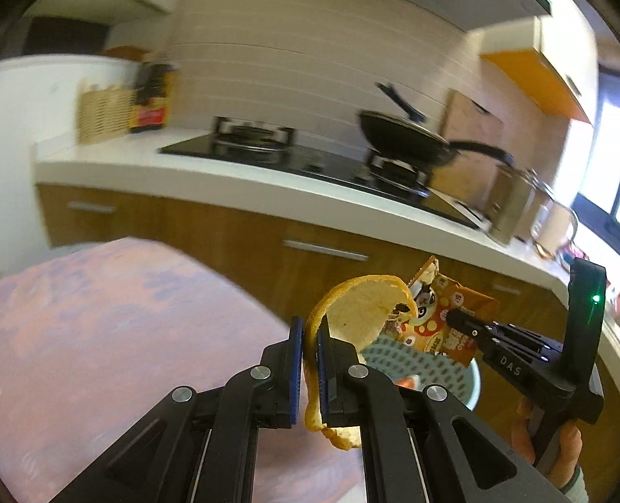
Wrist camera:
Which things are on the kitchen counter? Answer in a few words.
woven basket, dark bottle, gas stove, pan, wooden board, kettle

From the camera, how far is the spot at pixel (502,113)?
30.2 inches

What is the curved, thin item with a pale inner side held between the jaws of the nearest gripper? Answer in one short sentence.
It is a piece of fruit peel.

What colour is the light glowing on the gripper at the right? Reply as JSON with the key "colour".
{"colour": "green"}

